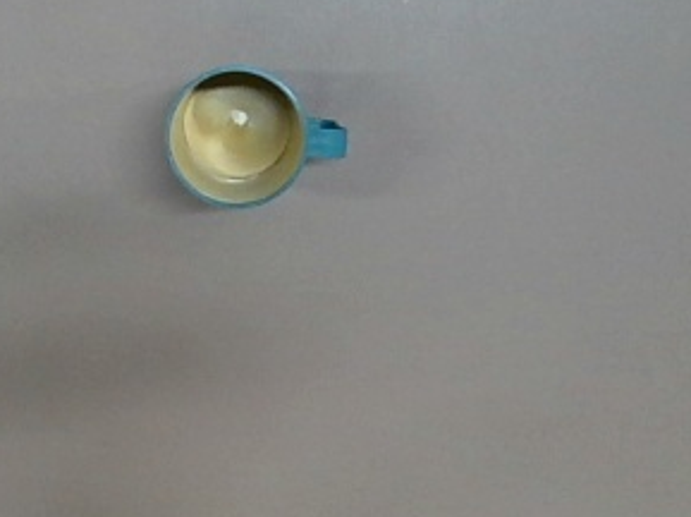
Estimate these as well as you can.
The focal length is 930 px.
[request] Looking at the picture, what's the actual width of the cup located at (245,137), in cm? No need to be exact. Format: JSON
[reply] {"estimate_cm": 9}
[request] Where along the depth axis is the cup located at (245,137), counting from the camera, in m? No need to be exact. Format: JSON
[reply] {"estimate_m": 0.62}
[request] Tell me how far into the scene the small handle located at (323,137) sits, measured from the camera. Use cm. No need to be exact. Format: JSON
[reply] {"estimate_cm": 59}
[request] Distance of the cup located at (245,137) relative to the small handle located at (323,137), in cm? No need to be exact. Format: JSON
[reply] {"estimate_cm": 6}
